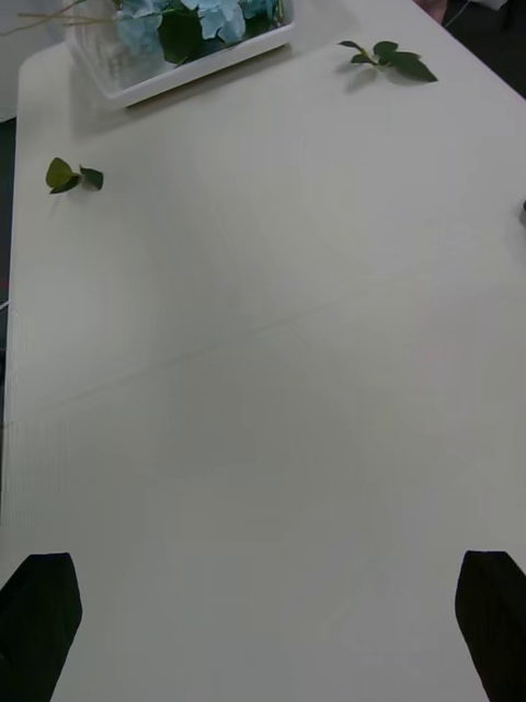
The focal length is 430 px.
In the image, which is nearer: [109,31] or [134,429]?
[134,429]

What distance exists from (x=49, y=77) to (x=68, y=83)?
0.07m

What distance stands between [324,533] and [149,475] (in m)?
0.17

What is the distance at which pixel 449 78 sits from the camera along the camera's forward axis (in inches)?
23.53

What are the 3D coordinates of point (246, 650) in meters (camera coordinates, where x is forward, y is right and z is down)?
(0.332, -0.009, 0.233)

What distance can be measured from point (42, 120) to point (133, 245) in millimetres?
430

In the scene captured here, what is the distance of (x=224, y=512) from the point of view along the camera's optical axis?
1.266 ft

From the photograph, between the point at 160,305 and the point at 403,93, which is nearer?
the point at 160,305

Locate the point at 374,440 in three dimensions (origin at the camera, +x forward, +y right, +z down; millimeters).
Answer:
(387, 105, 79)

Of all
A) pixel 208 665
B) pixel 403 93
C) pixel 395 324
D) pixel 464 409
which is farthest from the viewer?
pixel 403 93

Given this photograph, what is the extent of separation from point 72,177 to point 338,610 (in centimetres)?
67.5

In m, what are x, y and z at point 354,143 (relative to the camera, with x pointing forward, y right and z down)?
(0.576, 0.130, -0.282)

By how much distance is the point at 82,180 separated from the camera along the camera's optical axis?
675mm

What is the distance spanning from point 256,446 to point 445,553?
7.02 inches

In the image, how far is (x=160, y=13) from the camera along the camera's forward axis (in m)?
0.71

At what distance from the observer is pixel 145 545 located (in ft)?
1.27

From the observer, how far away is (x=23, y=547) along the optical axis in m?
0.41

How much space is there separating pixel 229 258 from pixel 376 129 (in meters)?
0.28

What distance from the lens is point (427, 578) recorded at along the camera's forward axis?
1.077 ft

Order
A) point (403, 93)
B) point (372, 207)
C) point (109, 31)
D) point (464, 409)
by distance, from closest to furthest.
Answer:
point (464, 409) → point (372, 207) → point (403, 93) → point (109, 31)

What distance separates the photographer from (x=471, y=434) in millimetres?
370

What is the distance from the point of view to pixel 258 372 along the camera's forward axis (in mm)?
445

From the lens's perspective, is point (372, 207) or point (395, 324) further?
point (372, 207)
